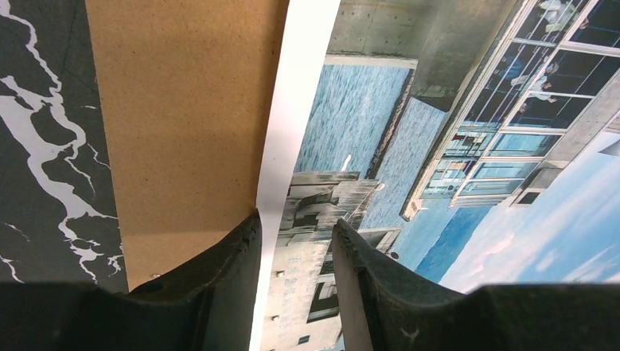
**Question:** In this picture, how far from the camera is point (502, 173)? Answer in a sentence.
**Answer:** Measured from the camera, point (502, 173) is 16.6 cm away.

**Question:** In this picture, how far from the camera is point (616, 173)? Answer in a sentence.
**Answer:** Measured from the camera, point (616, 173) is 18.9 cm away.

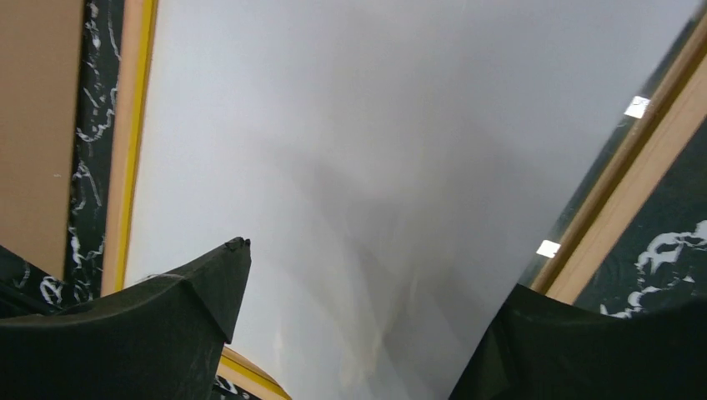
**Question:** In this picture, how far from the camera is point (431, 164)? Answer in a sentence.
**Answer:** Measured from the camera, point (431, 164) is 22.1 cm away.

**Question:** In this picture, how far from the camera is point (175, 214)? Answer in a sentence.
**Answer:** Measured from the camera, point (175, 214) is 30.2 cm away.

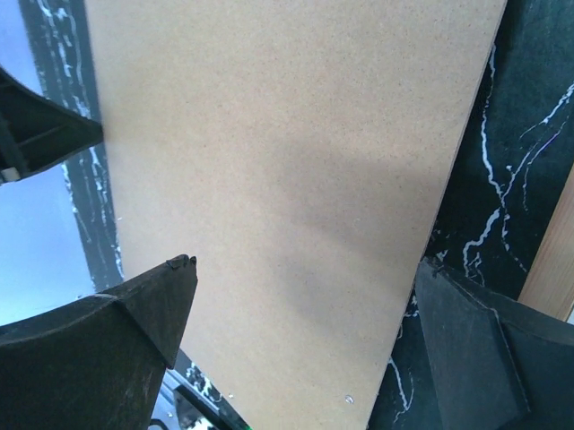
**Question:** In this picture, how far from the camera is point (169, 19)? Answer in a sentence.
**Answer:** Measured from the camera, point (169, 19) is 24.5 cm away.

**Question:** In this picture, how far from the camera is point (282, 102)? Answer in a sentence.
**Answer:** Measured from the camera, point (282, 102) is 20.3 cm away.

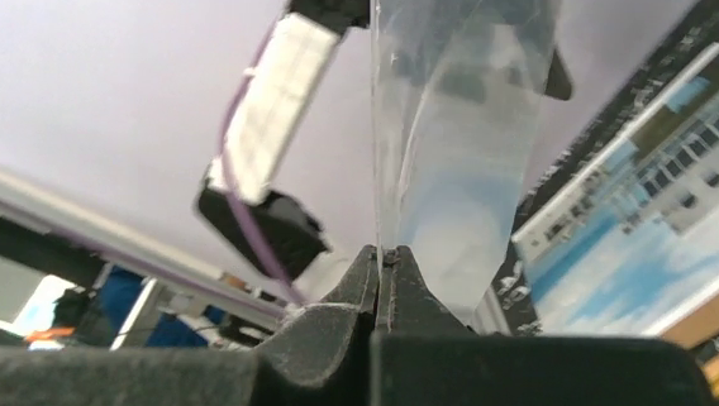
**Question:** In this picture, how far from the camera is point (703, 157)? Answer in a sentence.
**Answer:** Measured from the camera, point (703, 157) is 60.3 cm away.

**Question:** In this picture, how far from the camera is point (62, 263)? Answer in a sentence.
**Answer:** Measured from the camera, point (62, 263) is 102.6 cm away.

